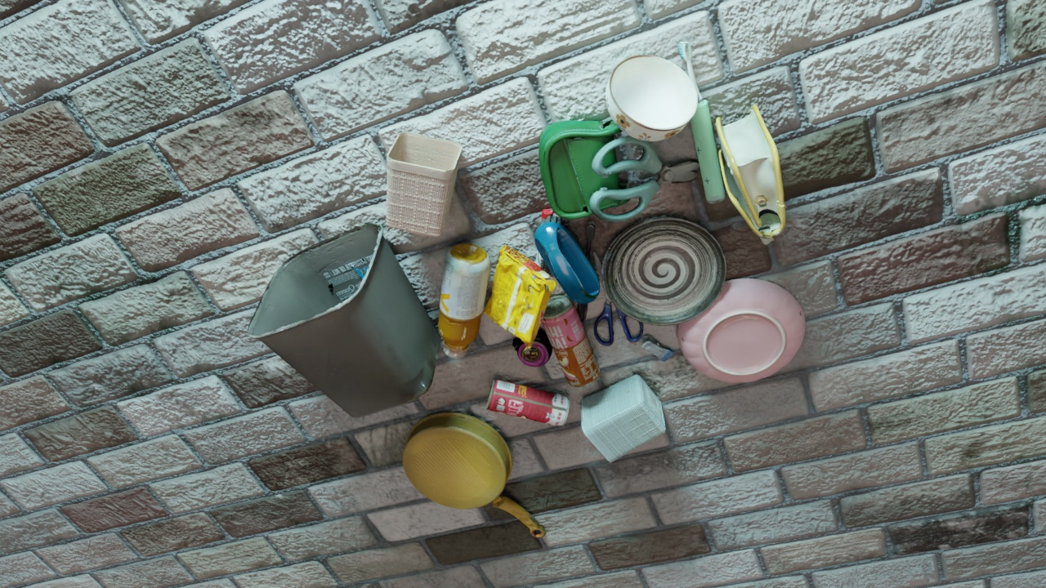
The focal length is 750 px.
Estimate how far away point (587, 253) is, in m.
1.118
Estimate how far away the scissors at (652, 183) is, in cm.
100.1
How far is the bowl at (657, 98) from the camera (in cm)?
93.9
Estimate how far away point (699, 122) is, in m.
0.965
